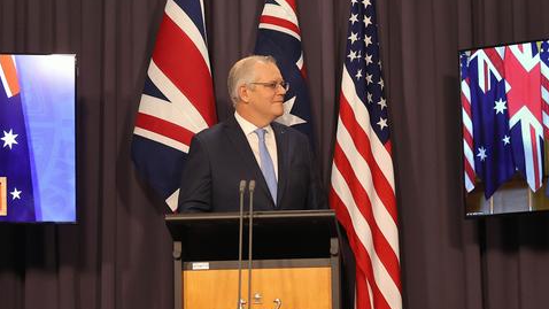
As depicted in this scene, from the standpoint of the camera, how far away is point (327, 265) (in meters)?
4.24

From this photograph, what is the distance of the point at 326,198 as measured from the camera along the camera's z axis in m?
5.65

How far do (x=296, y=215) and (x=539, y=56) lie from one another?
2.03 meters

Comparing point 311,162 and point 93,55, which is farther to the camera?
point 93,55

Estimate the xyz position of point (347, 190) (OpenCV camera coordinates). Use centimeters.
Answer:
(40, 20, 586)

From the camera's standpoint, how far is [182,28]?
240 inches

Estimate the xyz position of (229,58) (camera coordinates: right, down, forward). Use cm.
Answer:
(-27, -57, 631)

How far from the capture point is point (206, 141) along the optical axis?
16.3ft

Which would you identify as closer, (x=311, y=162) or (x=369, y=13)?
(x=311, y=162)

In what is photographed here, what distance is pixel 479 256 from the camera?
6.06 meters

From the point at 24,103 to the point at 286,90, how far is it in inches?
54.5

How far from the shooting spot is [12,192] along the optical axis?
5525 millimetres

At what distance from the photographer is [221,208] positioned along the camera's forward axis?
16.0 ft

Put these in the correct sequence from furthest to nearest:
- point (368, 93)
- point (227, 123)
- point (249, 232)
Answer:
point (368, 93), point (227, 123), point (249, 232)

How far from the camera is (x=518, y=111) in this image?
5.58 m

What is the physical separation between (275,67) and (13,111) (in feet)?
4.74

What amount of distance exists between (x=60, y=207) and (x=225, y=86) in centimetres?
130

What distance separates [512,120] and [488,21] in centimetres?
88

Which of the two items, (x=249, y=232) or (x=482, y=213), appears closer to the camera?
(x=249, y=232)

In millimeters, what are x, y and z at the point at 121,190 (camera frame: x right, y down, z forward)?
(-894, 208, 6203)

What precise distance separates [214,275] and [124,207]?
6.73 ft

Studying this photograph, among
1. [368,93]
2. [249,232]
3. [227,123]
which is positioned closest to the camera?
[249,232]

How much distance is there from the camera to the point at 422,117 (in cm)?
621
